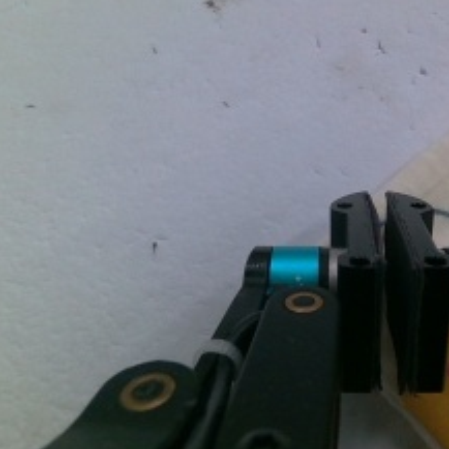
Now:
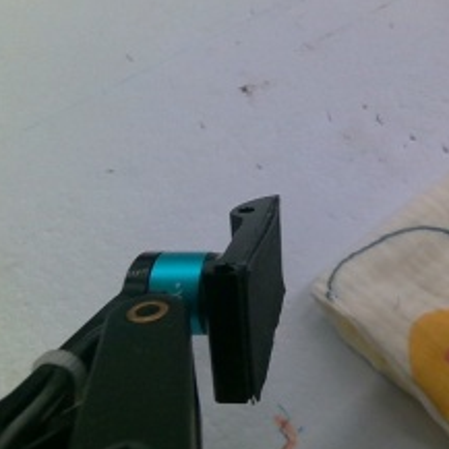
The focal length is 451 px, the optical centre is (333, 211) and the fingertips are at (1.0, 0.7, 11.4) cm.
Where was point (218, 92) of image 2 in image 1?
[176, 6]
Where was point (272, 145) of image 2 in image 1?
[243, 77]
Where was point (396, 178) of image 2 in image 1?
[401, 124]
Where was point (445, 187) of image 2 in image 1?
out of view
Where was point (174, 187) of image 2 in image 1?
[115, 128]
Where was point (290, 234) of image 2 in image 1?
[264, 194]
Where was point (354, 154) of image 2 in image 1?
[349, 90]
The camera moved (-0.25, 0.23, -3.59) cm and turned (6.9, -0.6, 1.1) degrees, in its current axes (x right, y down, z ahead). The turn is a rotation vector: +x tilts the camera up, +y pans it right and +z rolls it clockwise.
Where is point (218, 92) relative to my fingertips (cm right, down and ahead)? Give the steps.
In image 1: (176, 6)
Lens distortion: small
Without the rotation = (176, 6) rotated by (-6.9, 0.6, -1.1) degrees = (185, 72)
Parallax in x = 185 - 218 = -33 px
Pixels from centre = 185 - 333 = -148 px
Depth = (focal length * move right - pixels from centre * move ahead) / parallax = (451 * (-0.25) - (-148) * (-3.59)) / (-33) = (-112.75 - 531.32) / (-33) = -644.07 / (-33) = 19.5 cm
Right of the camera = (x - centre x) * depth / focal length = (218 - 333) * 19.5 / 451 = -5.0 cm
Down from the camera = (y - centre y) * depth / focal length = (92 - 211) * 19.5 / 451 = -5.1 cm
From the fingertips = (right, down, depth) - fingertips = (-5.0, -5.1, 19.5) - (1.0, 0.7, 11.4) = (-6.0, -5.8, 8.1) cm
Would closing now pinch that exact spot? no
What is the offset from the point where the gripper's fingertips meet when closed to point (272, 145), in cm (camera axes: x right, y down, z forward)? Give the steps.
In image 1: (243, 77)
Lens distortion: small
Without the rotation = (243, 77) rotated by (-6.9, 0.6, -1.1) degrees = (248, 136)
Parallax in x = 248 - 272 = -24 px
Pixels from centre = 248 - 333 = -85 px
Depth = (focal length * move right - pixels from centre * move ahead) / parallax = (451 * (-0.25) - (-85) * (-3.59)) / (-24) = (-112.75 - 305.15) / (-24) = -417.9 / (-24) = 17.4 cm
Right of the camera = (x - centre x) * depth / focal length = (272 - 333) * 17.4 / 451 = -2.4 cm
Down from the camera = (y - centre y) * depth / focal length = (145 - 211) * 17.4 / 451 = -2.5 cm
From the fingertips = (right, down, depth) - fingertips = (-2.4, -2.5, 17.4) - (1.0, 0.7, 11.4) = (-3.4, -3.2, 6.0) cm
Would closing now pinch that exact spot? no
